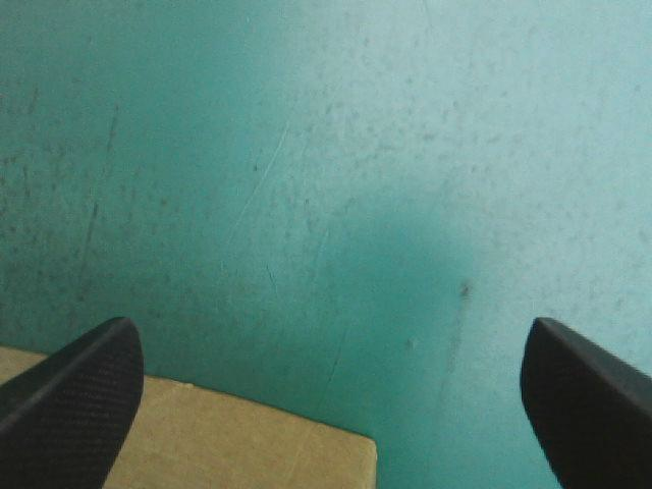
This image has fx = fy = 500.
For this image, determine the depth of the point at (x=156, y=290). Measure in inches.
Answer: 10.4 in
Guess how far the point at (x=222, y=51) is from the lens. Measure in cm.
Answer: 25.5 cm
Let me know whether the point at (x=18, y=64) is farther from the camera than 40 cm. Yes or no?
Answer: No
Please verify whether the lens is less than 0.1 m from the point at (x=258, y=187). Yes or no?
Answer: No
